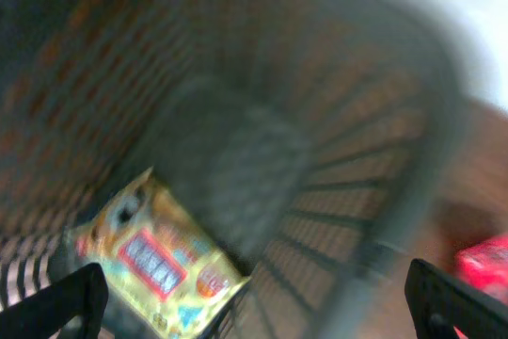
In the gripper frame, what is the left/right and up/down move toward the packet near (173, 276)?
Move 4.2 inches to the left and 8.4 inches down.

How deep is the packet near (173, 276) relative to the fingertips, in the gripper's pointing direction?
8.3 inches ahead.

